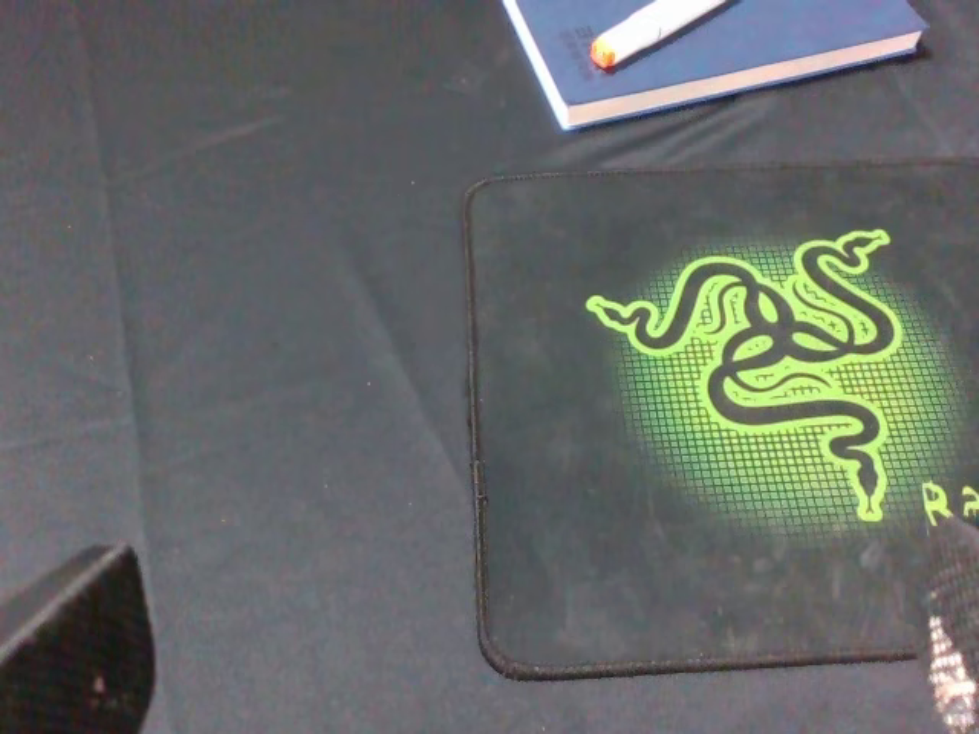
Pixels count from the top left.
**Question:** Work out how much the end effector should move sideways and vertically to point at the white pen.
(A) left: 5.8 cm and down: 4.1 cm
(B) right: 5.8 cm and down: 4.1 cm
(C) left: 5.8 cm and up: 4.1 cm
(D) right: 5.8 cm and up: 4.1 cm
**Answer:** (D)

**Question:** Which way and how far, horizontally and vertically, to line the fingers up with the dark blue notebook?
(A) right: 13.5 cm and up: 4.1 cm
(B) left: 13.5 cm and up: 4.1 cm
(C) left: 13.5 cm and down: 4.1 cm
(D) right: 13.5 cm and down: 4.1 cm
**Answer:** (A)

**Question:** How far forward of the tool tip is the dark blue notebook, along the tool axis?
(A) 26.6 cm
(B) 42.4 cm
**Answer:** (B)

**Question:** Robot self-check: advance 82 cm in gripper direction; still short of the white pen?
(A) Yes
(B) No
**Answer:** (B)

